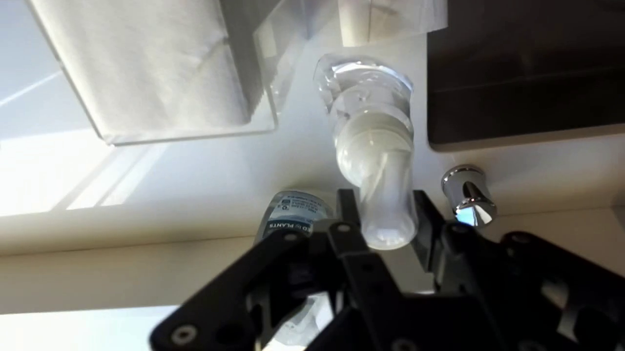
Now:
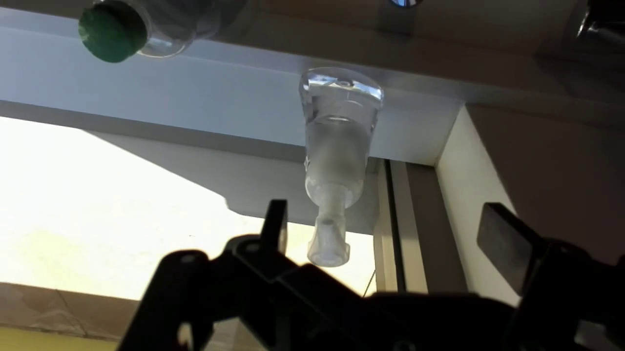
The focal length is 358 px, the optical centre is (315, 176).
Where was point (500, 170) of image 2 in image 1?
out of view
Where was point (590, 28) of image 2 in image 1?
out of view
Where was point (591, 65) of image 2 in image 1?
out of view
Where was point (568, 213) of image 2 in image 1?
out of view
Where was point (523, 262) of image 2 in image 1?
on the gripper
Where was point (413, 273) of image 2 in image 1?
out of view
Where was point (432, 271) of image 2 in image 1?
out of view
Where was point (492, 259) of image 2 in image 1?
on the gripper
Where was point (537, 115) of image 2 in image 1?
out of view
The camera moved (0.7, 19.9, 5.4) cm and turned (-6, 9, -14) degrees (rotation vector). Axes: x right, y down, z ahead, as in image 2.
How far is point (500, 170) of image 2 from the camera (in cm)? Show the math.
In image 1: out of view, so can't triangulate
Estimated depth ≈ 26.9 cm
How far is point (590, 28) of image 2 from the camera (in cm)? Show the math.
In image 1: out of view, so can't triangulate
Estimated depth ≈ 37.9 cm
